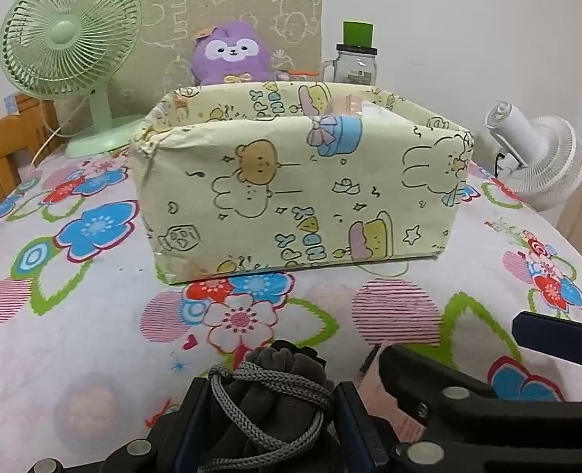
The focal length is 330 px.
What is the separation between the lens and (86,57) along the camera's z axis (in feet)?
1.09

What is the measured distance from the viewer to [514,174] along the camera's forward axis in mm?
668

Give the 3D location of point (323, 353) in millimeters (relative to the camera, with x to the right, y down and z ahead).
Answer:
(17, 59, 157)

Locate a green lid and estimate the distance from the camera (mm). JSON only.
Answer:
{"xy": [358, 35], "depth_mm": 476}

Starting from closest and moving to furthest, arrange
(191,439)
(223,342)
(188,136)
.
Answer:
1. (191,439)
2. (188,136)
3. (223,342)

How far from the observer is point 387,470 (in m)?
0.06

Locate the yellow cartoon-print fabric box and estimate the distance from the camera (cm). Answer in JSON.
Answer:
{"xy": [299, 198], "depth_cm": 17.2}

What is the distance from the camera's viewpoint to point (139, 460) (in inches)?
2.23

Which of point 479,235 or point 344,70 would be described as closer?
point 479,235

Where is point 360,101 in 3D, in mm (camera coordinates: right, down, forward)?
(67, -132, 291)

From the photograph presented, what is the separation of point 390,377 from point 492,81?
0.92m

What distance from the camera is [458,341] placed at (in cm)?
16.4

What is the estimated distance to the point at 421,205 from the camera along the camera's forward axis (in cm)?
19.2

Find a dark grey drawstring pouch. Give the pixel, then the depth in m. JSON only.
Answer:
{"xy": [283, 462], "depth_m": 0.078}

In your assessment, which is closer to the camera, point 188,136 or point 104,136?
point 188,136

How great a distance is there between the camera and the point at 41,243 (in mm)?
238

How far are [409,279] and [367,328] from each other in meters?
0.06

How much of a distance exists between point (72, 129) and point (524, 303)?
771mm

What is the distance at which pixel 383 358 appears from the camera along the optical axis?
10.9cm

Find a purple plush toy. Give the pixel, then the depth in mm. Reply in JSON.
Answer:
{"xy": [230, 53], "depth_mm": 487}

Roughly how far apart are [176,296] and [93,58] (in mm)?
384

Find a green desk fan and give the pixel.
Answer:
(69, 34)
